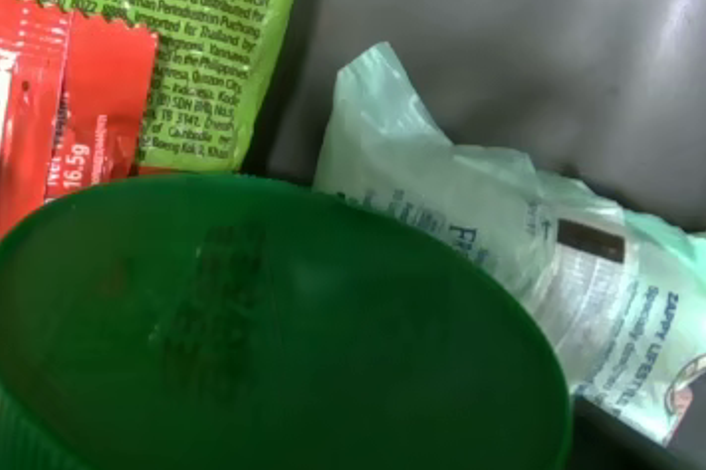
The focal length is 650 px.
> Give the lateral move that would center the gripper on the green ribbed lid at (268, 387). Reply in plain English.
Roughly 0.001 meters to the right for the green ribbed lid at (268, 387).
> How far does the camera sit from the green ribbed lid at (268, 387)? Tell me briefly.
About 0.063 meters.
